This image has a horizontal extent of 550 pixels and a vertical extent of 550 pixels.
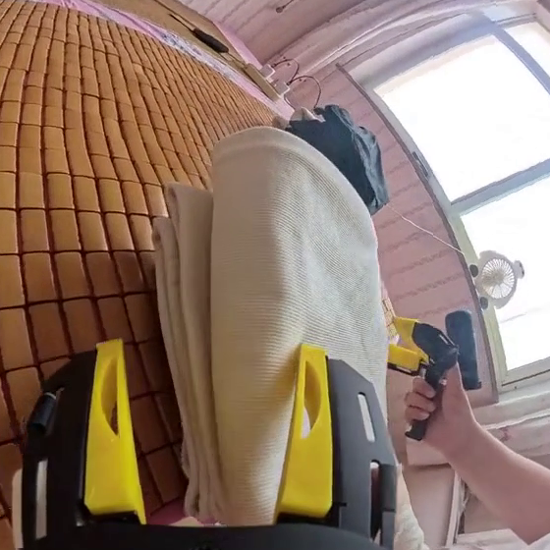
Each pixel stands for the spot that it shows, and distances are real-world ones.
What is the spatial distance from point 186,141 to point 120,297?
0.947ft

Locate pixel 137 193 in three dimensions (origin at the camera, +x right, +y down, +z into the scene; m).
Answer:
(-0.136, -0.089, 0.259)

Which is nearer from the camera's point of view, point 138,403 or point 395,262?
point 138,403

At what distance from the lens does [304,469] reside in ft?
0.20

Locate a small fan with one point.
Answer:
[498, 276]

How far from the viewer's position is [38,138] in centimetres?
19.1

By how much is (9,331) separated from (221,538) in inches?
6.99

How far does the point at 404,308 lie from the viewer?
155.6 centimetres

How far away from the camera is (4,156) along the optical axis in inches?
6.12

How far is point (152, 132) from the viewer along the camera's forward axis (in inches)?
13.04

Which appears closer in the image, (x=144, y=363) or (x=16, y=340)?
(x=16, y=340)

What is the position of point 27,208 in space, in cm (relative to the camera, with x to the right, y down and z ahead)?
(-18.7, -6.5, 16.0)

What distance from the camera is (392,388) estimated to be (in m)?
1.54

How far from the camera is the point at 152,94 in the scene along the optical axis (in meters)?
0.38

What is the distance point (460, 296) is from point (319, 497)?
5.497 feet

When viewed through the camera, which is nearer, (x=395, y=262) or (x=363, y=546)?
(x=363, y=546)

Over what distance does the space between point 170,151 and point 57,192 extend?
184mm

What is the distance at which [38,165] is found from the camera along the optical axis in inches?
7.13
